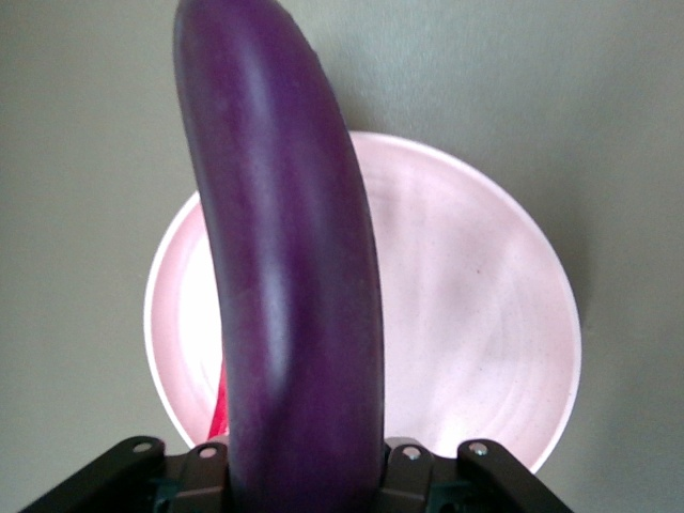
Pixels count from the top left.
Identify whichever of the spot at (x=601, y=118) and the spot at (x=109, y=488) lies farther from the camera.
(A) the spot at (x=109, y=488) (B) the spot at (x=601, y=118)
(B) the spot at (x=601, y=118)
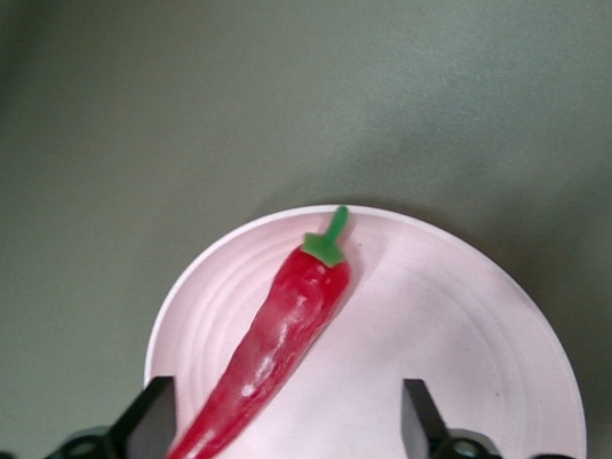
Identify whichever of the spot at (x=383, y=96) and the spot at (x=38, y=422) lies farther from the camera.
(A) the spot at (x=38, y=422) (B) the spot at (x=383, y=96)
(A) the spot at (x=38, y=422)
